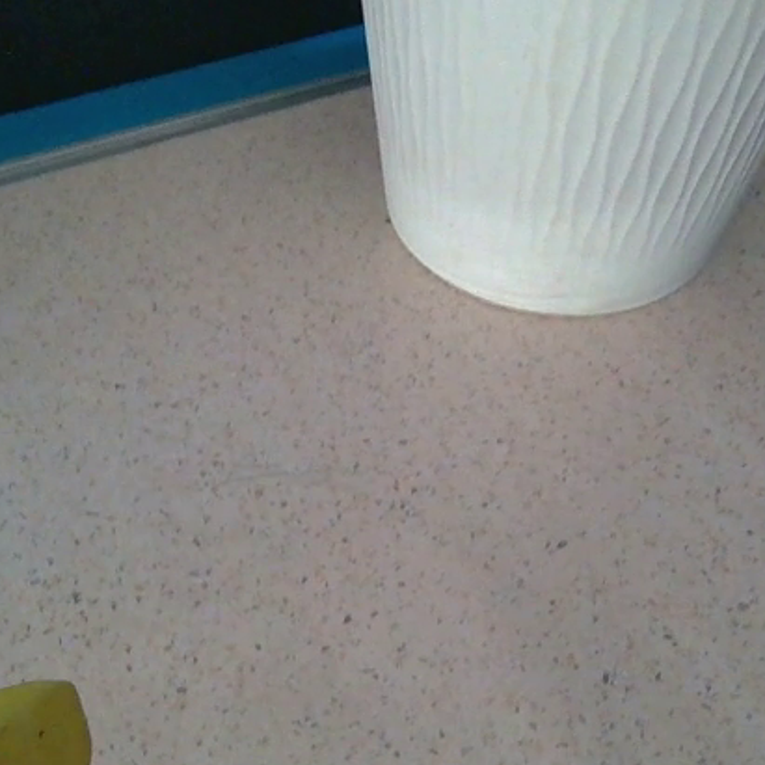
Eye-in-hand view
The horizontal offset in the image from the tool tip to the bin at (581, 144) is 2.5 inches to the right.
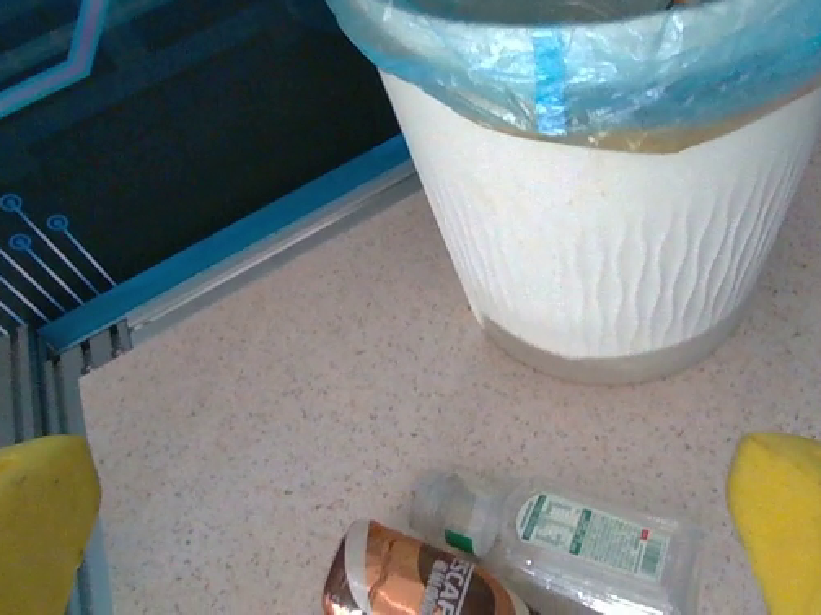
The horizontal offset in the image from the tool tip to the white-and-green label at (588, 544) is 3.7 inches to the right.
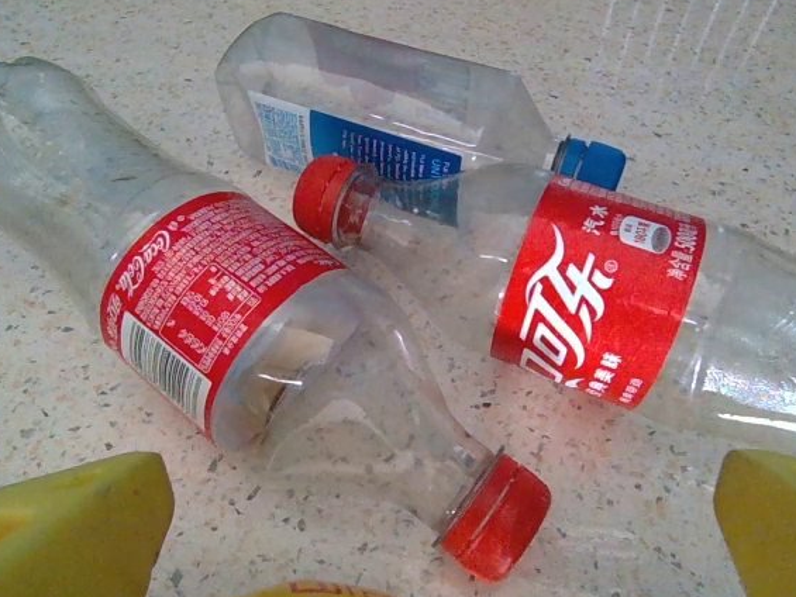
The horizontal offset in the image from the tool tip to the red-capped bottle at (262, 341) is 1.7 inches to the left.
